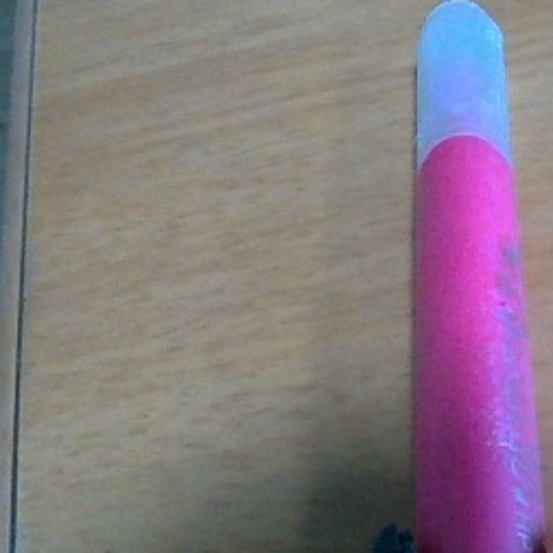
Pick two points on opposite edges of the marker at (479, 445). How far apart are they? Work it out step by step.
Physical span: about 1.5 cm
Edge pixels: (413, 447), (538, 444)
Span in the image = sqrt((538 - 413)^2 + (447 - 444)^2) = 125 px
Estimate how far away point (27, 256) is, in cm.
15.3
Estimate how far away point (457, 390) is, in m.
0.11
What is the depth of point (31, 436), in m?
0.13
